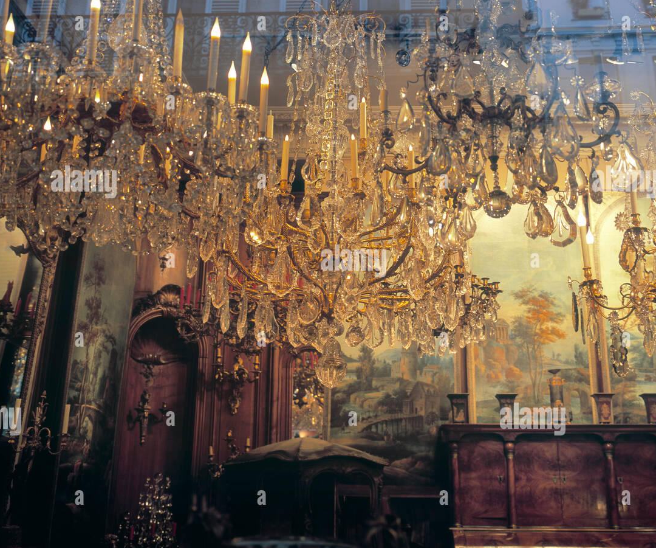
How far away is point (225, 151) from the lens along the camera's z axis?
3.03 metres

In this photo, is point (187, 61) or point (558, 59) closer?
point (558, 59)

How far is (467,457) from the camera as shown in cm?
510

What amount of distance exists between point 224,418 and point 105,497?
114cm

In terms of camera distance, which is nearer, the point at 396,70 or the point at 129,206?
the point at 129,206

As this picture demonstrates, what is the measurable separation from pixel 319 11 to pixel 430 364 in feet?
10.1

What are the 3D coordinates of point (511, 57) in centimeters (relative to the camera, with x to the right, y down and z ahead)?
(91, -107, 307)

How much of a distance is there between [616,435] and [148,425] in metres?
3.92

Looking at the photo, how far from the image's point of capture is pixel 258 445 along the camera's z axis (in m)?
5.38

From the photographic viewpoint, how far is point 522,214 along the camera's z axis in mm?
5959

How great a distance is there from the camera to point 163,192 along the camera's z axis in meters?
3.07

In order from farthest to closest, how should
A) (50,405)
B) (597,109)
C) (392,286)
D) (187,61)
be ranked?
1. (187,61)
2. (50,405)
3. (392,286)
4. (597,109)

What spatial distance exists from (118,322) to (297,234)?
2178 mm

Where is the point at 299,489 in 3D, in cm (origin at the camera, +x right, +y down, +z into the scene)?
(-23, 172, 495)

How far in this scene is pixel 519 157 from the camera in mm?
2642

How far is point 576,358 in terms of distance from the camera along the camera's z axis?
213 inches

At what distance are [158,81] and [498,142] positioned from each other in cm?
157

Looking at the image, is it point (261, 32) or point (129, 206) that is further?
point (261, 32)

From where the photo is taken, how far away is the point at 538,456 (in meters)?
5.05

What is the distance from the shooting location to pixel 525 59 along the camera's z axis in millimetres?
2818

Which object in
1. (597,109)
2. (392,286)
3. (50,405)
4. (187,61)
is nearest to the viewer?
(597,109)

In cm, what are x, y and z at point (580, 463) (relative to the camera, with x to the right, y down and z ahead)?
(208, 156, 501)

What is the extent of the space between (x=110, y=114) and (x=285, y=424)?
3.32 meters
